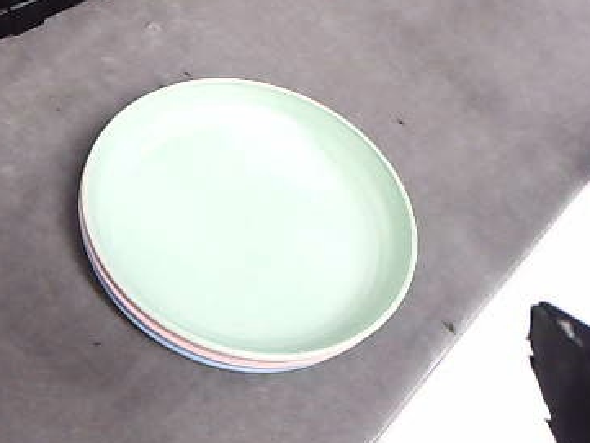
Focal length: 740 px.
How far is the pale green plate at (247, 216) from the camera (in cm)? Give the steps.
Real size ~ 20.7 cm
Edges: (87, 165), (413, 274)
Apparent size = sqrt((413 - 87)**2 + (274 - 165)**2) = 344 px
Depth = focal length * real size / apparent size = 740 * 20.7 / 344 = 44.5 cm
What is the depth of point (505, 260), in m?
0.519
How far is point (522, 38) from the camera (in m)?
0.662
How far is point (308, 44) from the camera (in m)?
0.584
